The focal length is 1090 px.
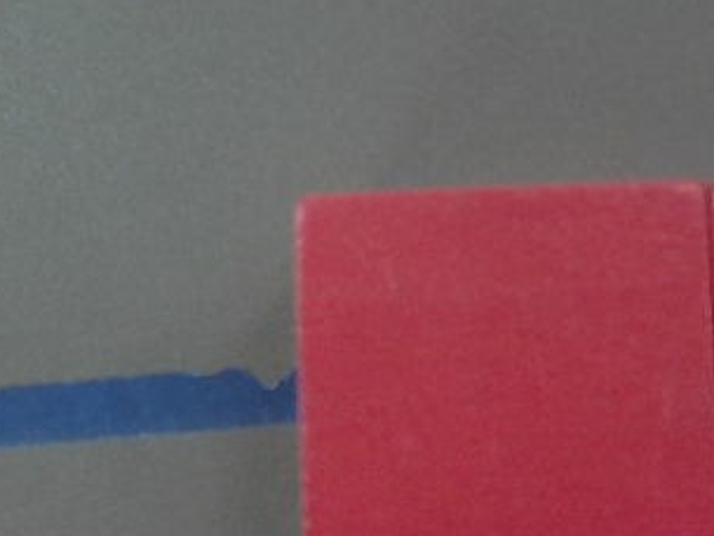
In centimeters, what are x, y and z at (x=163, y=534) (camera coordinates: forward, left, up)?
(18.7, 3.2, -4.5)

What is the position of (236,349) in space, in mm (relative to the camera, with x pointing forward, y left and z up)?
(186, 20, -14)

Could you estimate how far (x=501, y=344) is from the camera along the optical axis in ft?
0.433

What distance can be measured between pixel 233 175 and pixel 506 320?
0.071 metres

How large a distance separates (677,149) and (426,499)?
8.1 cm

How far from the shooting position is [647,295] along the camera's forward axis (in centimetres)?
13.0

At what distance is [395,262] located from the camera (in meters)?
0.134

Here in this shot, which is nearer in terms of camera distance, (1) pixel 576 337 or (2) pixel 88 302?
(1) pixel 576 337

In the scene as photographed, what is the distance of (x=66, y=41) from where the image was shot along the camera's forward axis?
7.48 inches

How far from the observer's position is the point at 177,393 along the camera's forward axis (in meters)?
0.187

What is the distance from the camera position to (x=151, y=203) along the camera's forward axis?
188mm

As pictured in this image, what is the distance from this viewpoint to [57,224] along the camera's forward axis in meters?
0.190

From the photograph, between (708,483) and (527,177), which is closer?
(708,483)

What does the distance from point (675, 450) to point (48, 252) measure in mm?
111

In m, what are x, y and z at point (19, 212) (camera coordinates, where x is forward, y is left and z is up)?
(0.190, 0.057, 0.009)

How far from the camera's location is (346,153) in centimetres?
18.5

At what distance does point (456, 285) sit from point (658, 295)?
0.025 meters

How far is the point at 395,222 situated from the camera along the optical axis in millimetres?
134
